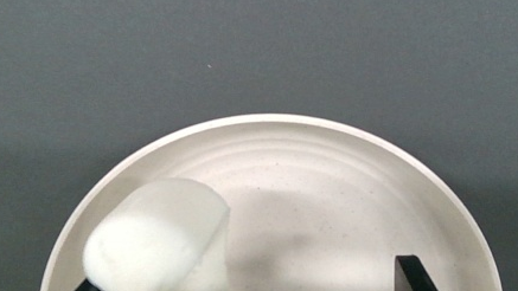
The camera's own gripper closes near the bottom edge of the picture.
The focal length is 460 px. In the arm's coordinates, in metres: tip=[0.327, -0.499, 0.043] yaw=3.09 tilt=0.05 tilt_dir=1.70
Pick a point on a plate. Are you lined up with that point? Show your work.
Plate: at (383, 179)
Spot straight below the gripper: (268, 233)
Error right in the image ≈ 0.052 m
Error up in the image ≈ 0.025 m
Image right, in the arm's axes = (cos(yaw), sin(yaw)) = (cos(3.09), sin(3.09)) = (-0.999, 0.052)
Image up, in the arm's axes = (-sin(yaw), cos(yaw)) = (-0.052, -0.999)
Move = error right * image right + error up * image up = 0.052 * (-0.999, 0.052) + 0.025 * (-0.052, -0.999) = (-0.053, -0.022) m
Goal = tip + move = (0.327, -0.499) + (-0.053, -0.022) = (0.274, -0.521) m
Distance to move = sqrt((-0.053)^2 + (-0.022)^2) = 0.057 m
Lined up (within 0.02 m)? 0.057 >= 0.02, so no
